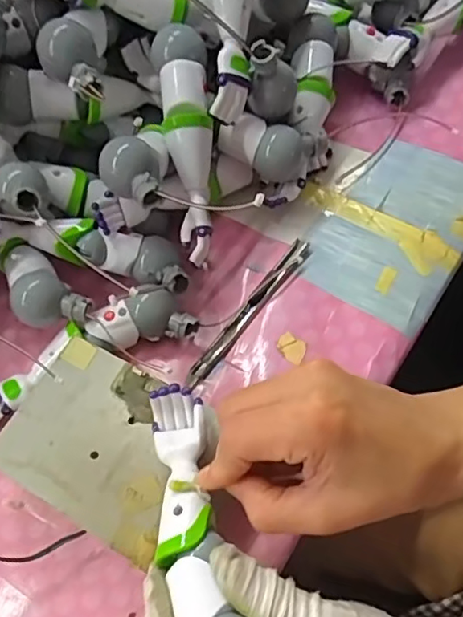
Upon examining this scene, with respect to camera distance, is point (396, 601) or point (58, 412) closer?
point (58, 412)

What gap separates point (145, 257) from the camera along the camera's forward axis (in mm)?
412

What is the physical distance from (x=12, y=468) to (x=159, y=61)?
10.83 inches

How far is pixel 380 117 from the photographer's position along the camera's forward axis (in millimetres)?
486

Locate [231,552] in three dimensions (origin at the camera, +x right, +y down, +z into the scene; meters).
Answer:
(0.000, 0.110, 0.246)

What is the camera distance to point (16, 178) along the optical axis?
1.267ft

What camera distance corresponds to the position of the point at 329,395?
9.12 inches

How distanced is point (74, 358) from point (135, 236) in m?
0.109

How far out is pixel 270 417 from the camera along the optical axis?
239 mm

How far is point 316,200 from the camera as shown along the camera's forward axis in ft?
1.467

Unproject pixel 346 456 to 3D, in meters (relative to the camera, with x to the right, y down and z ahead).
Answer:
(0.047, 0.062, 0.230)

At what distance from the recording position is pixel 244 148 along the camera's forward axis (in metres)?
0.414

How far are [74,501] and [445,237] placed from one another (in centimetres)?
30.7

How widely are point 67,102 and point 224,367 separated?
0.210 metres

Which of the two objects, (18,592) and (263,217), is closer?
(18,592)

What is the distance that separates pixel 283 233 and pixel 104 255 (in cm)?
13.1

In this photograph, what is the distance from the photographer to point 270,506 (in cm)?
25.0

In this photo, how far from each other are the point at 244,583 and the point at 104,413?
0.426 feet

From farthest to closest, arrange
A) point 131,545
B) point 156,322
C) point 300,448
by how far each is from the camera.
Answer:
point 156,322 → point 131,545 → point 300,448

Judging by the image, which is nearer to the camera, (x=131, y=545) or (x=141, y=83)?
(x=131, y=545)

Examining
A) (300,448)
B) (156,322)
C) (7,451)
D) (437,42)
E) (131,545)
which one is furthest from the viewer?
(437,42)

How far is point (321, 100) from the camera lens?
43.6 centimetres

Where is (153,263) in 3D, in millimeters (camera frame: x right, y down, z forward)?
(-54, -29, 409)
